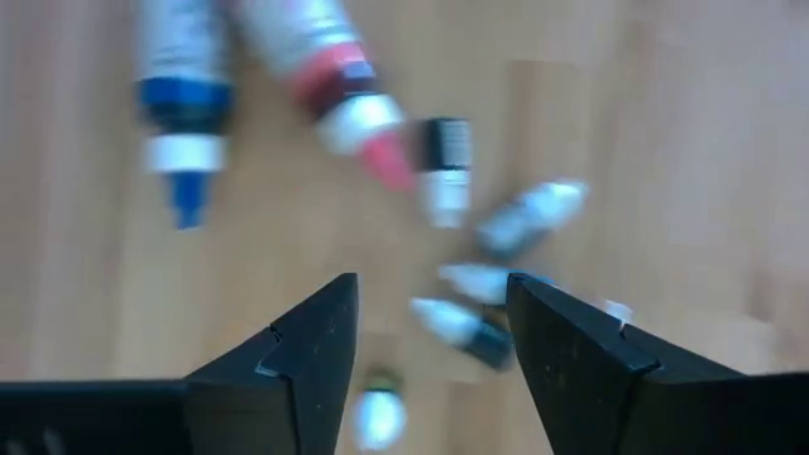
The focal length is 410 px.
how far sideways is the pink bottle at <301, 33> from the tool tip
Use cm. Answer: Left: 4.9 centimeters.
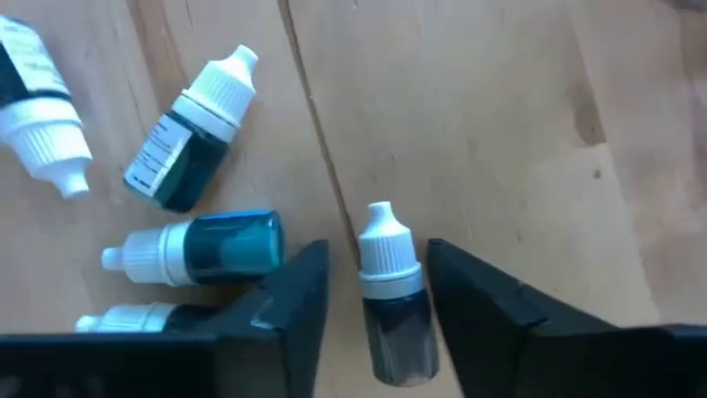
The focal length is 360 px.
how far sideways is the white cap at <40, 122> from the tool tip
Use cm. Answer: Left: 8.9 centimeters.
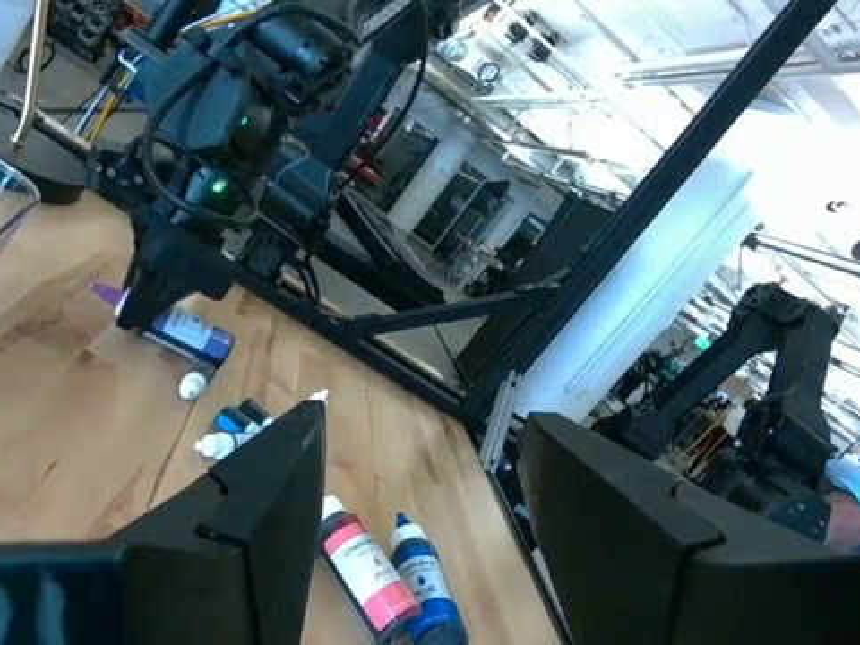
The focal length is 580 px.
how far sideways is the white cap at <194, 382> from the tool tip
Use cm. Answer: Left: 13.8 centimeters.
